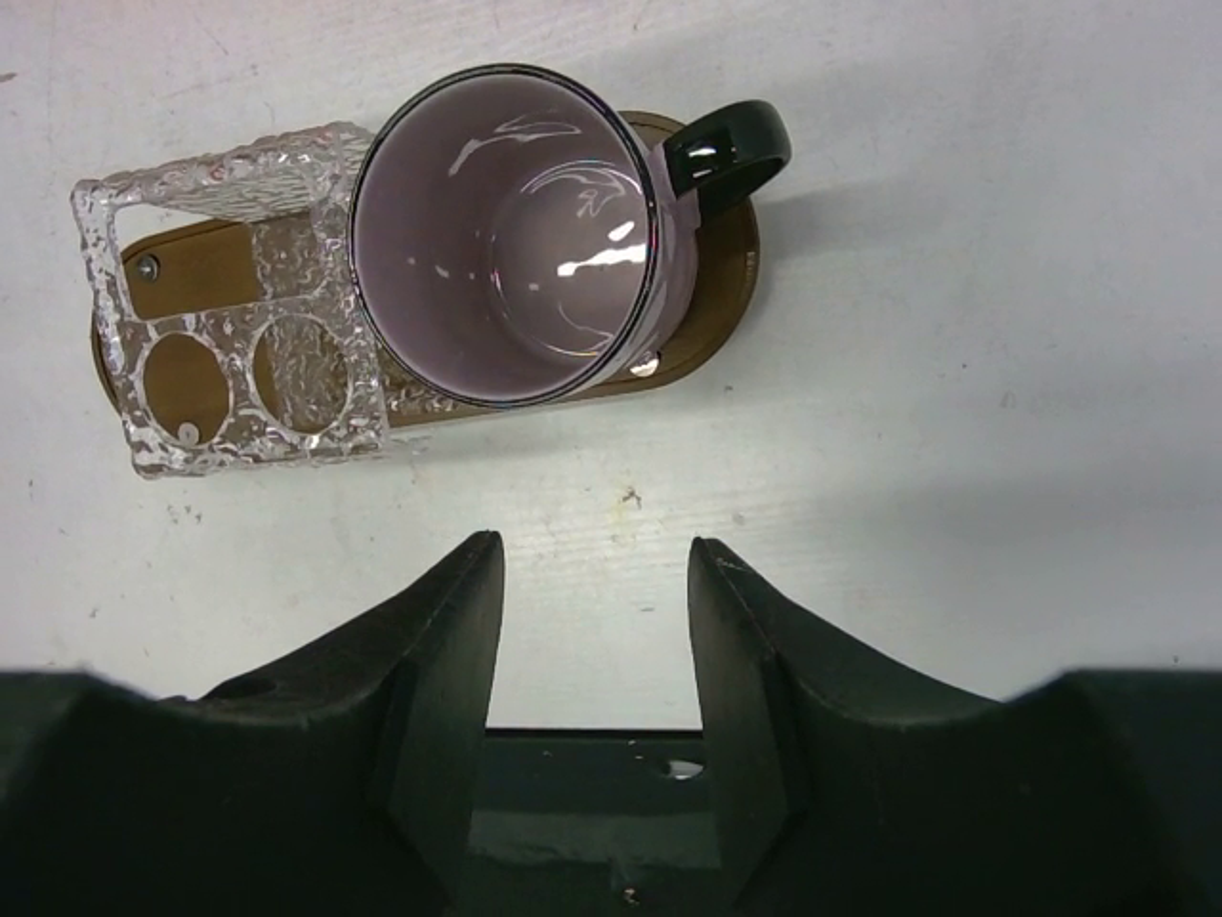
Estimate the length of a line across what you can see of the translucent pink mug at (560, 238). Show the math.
Physical size: about 7.8 cm
Opposite edges: (535, 401), (585, 88)
Apparent size = sqrt((585 - 535)^2 + (401 - 88)^2) = 317 px
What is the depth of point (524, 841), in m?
0.359
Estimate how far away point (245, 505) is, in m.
0.373
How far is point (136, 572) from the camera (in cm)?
40.1
